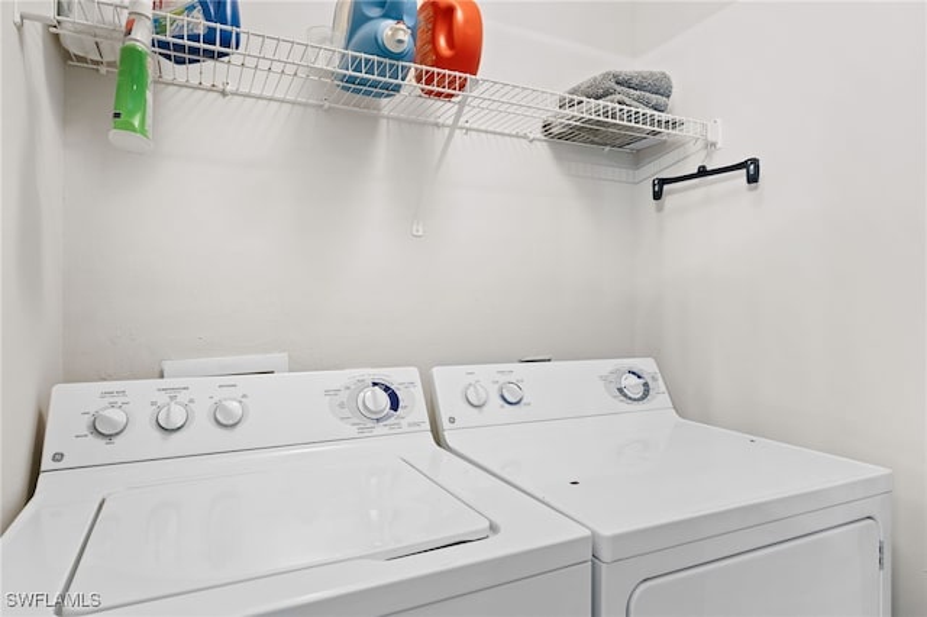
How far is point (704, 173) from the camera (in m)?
1.575
